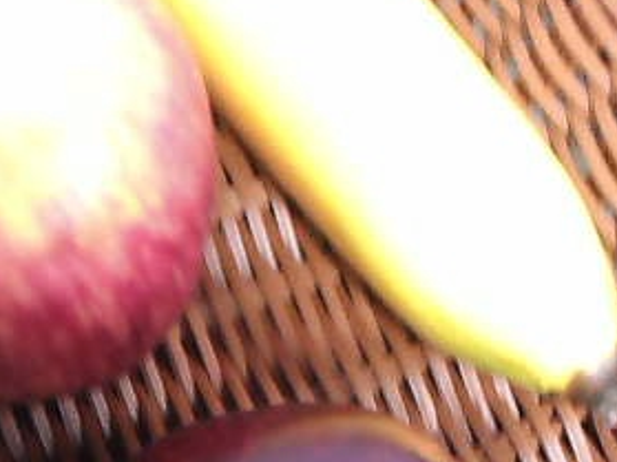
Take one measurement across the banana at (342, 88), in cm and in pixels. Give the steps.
True size: about 3.9 cm
Endpoints: (260, 156), (439, 9)
Apparent size = sqrt((439 - 260)^2 + (156 - 9)^2) = 232 px
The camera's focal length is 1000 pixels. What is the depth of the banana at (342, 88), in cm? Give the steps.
Distance = focal length * true size / apparent size = 1000 * 3.9 / 232 = 16.8 cm
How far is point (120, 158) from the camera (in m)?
0.128
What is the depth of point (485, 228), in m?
0.151
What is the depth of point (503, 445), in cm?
18.3
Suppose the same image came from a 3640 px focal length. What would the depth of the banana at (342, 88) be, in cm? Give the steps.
Distance = focal length * true size / apparent size = 3640 * 3.9 / 232 = 61.2 cm
